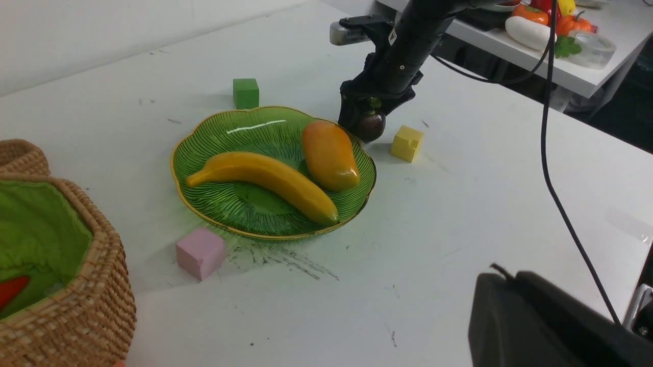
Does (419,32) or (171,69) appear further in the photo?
(171,69)

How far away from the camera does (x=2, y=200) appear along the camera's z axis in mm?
386

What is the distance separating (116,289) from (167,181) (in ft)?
0.76

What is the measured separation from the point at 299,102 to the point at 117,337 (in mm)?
466

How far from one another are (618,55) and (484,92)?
16.48 inches

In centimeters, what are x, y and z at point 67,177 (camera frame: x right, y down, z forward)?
(-31.2, -1.4, 55.2)

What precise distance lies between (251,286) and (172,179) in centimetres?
18.5

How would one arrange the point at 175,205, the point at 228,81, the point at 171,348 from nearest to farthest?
1. the point at 171,348
2. the point at 175,205
3. the point at 228,81

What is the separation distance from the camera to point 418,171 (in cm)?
65.9

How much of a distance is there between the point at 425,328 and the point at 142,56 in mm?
632

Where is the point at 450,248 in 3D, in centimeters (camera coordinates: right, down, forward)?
(14.6, 7.2, 55.9)

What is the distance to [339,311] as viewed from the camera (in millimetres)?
479

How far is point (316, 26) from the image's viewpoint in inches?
38.49

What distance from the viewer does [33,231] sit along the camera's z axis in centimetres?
41.6

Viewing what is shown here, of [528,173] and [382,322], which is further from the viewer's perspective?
[528,173]

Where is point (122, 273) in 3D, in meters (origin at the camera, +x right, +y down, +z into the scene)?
(-0.166, 0.068, 0.371)

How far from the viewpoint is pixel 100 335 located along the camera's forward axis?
1.159 ft

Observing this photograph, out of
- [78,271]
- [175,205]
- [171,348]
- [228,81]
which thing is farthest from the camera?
[228,81]

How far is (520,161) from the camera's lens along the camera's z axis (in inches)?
28.17

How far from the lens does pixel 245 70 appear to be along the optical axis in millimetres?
797

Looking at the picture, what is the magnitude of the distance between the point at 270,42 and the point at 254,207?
456 millimetres

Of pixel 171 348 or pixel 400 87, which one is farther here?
pixel 400 87

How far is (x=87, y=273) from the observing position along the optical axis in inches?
12.79
